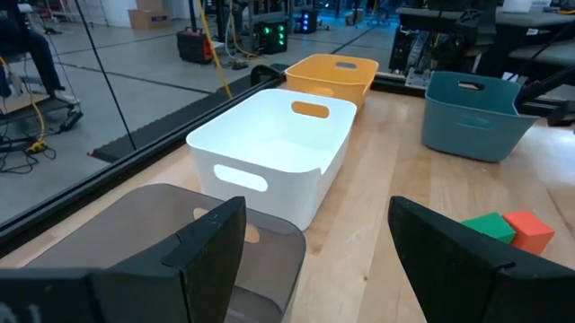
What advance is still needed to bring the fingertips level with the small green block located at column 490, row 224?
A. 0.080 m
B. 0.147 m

B

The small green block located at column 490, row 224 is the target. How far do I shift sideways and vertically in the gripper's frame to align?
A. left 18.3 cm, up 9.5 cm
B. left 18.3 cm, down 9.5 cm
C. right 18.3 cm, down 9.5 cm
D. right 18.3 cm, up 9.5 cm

C

